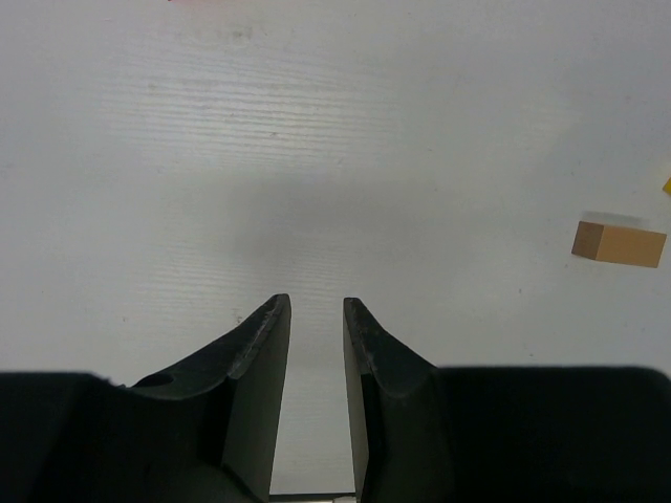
Question: How far in front of the tool tip does the small tan block at [604, 243] sit along the gripper's pointing direction, ignoring sideways offset? Answer in a sentence.
Answer: Along the tool axis, the small tan block at [604, 243] sits beyond the tool tip by 10.1 centimeters.

Question: how much to nudge the hand left or right for the small tan block at [604, 243]
Answer in a sentence.
Answer: The off-center distance of the small tan block at [604, 243] from the gripper centerline is 19.0 centimeters right.

